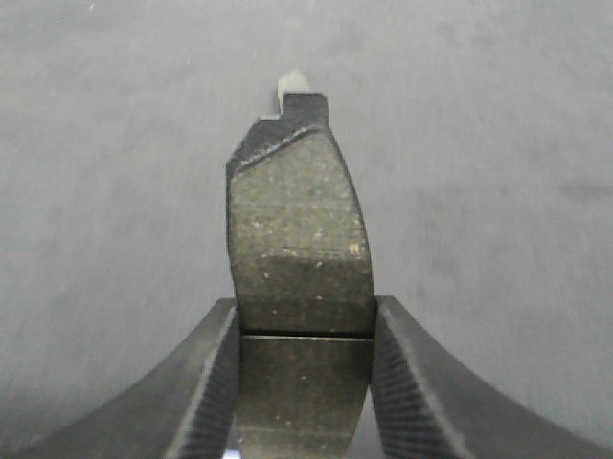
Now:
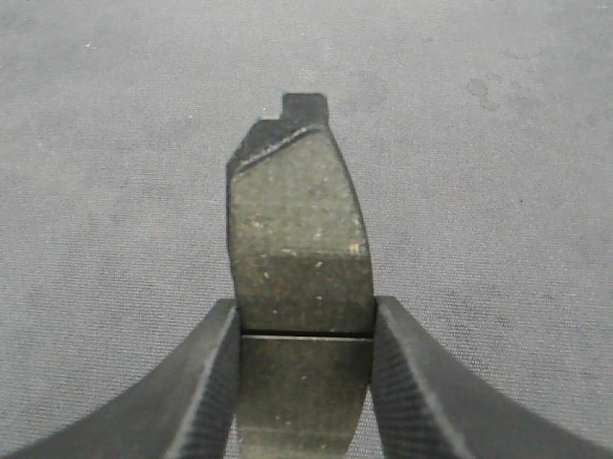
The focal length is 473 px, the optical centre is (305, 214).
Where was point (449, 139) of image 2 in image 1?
[421, 72]
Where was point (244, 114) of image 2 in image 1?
[238, 58]
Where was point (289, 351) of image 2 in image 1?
moved
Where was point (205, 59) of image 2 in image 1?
[200, 14]
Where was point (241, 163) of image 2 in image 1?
moved
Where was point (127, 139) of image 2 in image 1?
[132, 82]
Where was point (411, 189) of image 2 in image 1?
[387, 114]
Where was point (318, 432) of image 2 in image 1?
moved
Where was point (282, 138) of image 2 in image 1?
moved
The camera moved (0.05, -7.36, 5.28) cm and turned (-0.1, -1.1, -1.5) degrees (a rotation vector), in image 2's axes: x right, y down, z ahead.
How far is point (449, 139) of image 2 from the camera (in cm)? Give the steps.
Same point in image 1: (421, 72)
Lens distortion: small
Without the rotation = (421, 72) rotated by (0.1, 1.1, 1.5) degrees = (434, 74)
Disparity in y = 74 - 139 = -65 px
Pixels from centre = 74 - 214 = -140 px
Depth = (focal length * move down - pixels from centre * move ahead) / disparity = (473 * (-7.36) - (-140) * 5.28) / (-65) = (-3481.28 - (-739.2)) / (-65) = -2742.08 / (-65) = 42.2 cm
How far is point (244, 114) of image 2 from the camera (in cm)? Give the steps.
Same point in image 1: (238, 58)
Lens distortion: small
Without the rotation = (238, 58) rotated by (0.1, 1.1, 1.5) degrees = (251, 56)
Disparity in y = 56 - 114 = -58 px
Pixels from centre = 56 - 214 = -158 px
Depth = (focal length * move down - pixels from centre * move ahead) / disparity = (473 * (-7.36) - (-158) * 5.28) / (-58) = (-3481.28 - (-834.24)) / (-58) = -2647.04 / (-58) = 45.6 cm
